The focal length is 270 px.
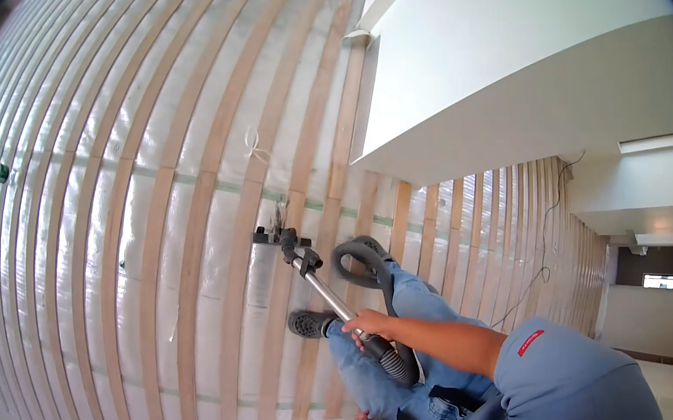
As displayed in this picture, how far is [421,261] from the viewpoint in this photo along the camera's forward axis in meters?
1.343

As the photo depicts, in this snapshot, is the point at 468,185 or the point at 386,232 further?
the point at 468,185

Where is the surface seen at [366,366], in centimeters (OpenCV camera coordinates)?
(8.8, 45.3, 68.0)

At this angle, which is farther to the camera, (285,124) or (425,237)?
(425,237)

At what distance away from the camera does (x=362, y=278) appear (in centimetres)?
123.7

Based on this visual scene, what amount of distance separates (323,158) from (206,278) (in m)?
0.746

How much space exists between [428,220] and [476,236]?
0.402 metres

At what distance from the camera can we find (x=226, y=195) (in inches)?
41.67

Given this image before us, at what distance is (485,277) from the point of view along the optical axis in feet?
4.990

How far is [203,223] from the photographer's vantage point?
102.3cm

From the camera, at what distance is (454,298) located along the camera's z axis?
1407mm

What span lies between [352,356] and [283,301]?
42.6 centimetres

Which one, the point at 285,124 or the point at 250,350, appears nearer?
the point at 250,350

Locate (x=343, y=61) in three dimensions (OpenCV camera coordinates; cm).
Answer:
(3.6, -81.5, 130.0)

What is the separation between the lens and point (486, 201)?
1554 mm

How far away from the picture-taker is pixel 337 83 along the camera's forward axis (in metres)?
1.291

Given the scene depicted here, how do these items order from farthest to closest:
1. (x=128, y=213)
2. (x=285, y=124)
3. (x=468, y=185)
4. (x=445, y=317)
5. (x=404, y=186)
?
(x=468, y=185), (x=404, y=186), (x=285, y=124), (x=128, y=213), (x=445, y=317)

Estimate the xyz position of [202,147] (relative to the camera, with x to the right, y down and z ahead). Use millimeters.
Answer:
(-583, -282, 1045)

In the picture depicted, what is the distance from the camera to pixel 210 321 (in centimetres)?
97.5

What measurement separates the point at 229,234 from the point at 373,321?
0.746 metres

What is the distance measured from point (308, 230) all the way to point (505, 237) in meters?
1.400

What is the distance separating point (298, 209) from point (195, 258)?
1.631 feet

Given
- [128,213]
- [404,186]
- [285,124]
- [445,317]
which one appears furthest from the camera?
[404,186]
